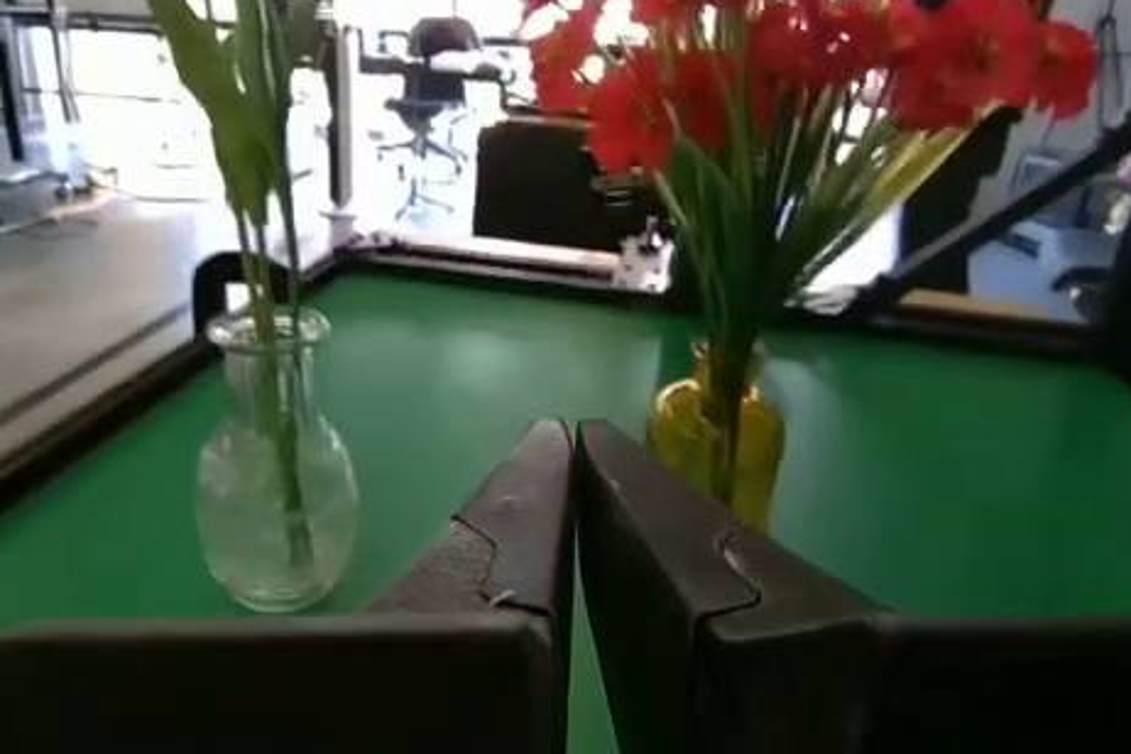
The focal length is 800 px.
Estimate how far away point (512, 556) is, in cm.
6.7
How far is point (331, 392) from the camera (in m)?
0.58
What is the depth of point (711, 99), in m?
0.27
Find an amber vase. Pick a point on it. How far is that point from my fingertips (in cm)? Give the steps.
Where the fingertips would meet: pixel (571, 459), depth ~ 11.0 cm
Amber vase: pixel (725, 456), depth ~ 35.8 cm
Forward = object depth - fingertip depth = 35.8 - 11.0 = 24.8 cm
Right of the fingertips ~ 9.3 cm
Down from the fingertips ~ 4.2 cm
Total distance = sqrt(forward**2 + right**2 + down**2) = sqrt(24.8**2 + 9.3**2 + 4.2**2) = 26.8 cm
